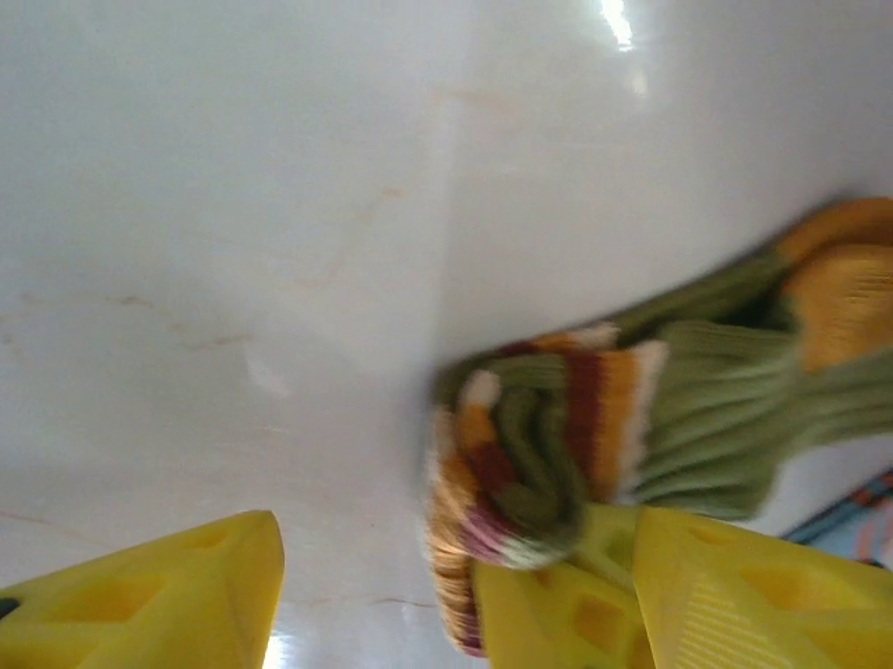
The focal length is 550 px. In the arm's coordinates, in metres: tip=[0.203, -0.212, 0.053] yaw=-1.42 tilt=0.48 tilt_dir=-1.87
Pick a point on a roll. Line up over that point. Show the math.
Roll: at (518, 474)
Where the gripper would land: (384, 404)
Gap right in the picture ≈ 0.019 m
Gap up in the picture ≈ -0.006 m
Picture right, in the arm's axes = (cos(yaw), sin(yaw)) = (cos(-1.42), sin(-1.42)) = (0.150, -0.989)
Picture up, in the arm's axes = (-sin(yaw), cos(yaw)) = (0.989, 0.150)
Move = gap right · picture right + gap up · picture up = 0.019 · (0.150, -0.989) + (-0.006) · (0.989, 0.150) = (-0.003, -0.020) m
Target = tip + move = (0.203, -0.212) + (-0.003, -0.020) = (0.200, -0.232) m
Distance to move = √((-0.003)² + (-0.020)²) = 0.02022 m
Lined up to begin with (within 0.02 m)? 0.02022 ≥ 0.02, so no
